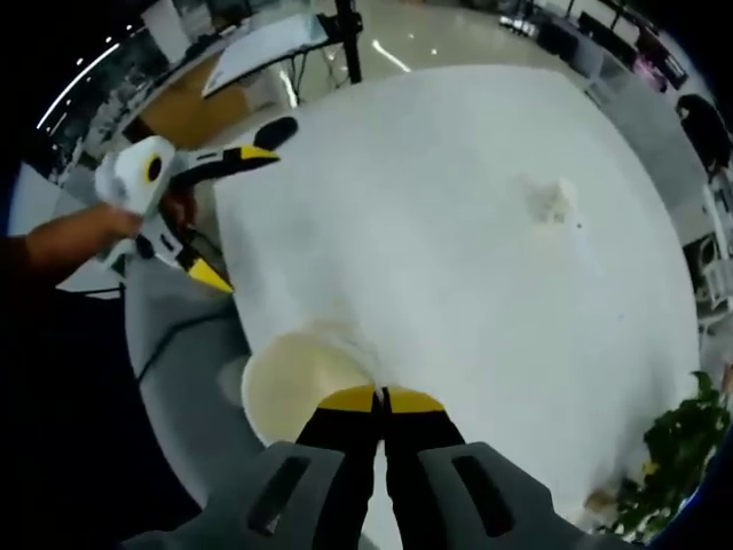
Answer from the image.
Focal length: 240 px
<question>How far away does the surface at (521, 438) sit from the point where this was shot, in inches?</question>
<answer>approximately 10.4 in</answer>
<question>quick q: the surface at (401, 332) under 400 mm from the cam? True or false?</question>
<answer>true</answer>
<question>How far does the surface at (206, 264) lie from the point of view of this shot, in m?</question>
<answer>approximately 0.196 m</answer>
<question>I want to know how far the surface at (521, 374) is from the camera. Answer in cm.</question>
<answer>approximately 28.9 cm</answer>
